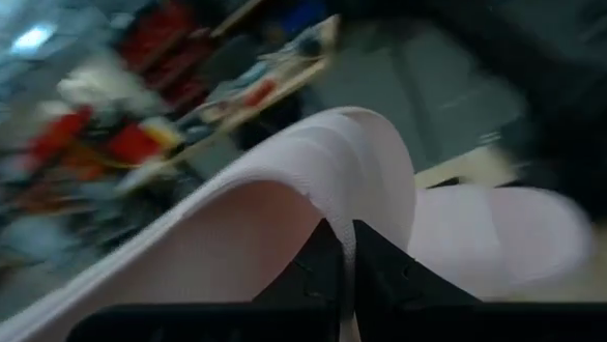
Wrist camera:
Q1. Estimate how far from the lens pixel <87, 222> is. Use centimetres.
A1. 272.9 centimetres

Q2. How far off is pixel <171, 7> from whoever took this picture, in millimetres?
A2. 4201 millimetres

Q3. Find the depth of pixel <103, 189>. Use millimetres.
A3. 2472 millimetres

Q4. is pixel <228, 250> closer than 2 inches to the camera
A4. no

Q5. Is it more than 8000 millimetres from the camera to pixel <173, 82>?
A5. no

